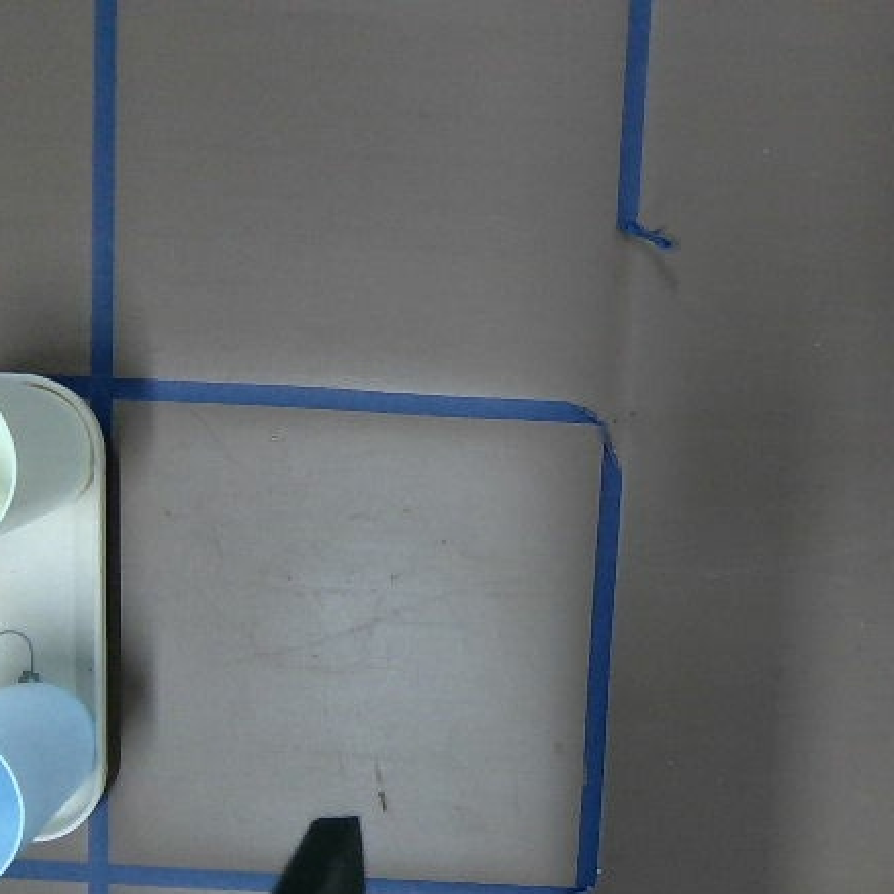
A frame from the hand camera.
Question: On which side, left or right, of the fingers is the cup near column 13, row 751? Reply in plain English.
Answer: With respect to the fingers, the cup near column 13, row 751 is located on the left.

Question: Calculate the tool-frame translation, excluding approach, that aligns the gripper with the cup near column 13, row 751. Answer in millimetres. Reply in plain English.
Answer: In gripper coordinates, pointing the fingers straight at the cup near column 13, row 751 calls for a shift of 247 mm to the left and 71 mm down.

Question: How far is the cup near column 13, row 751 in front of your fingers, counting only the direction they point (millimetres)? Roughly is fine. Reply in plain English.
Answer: Counting only the direction the gripper points, the cup near column 13, row 751 is ahead of the jaw tips by 214 mm.

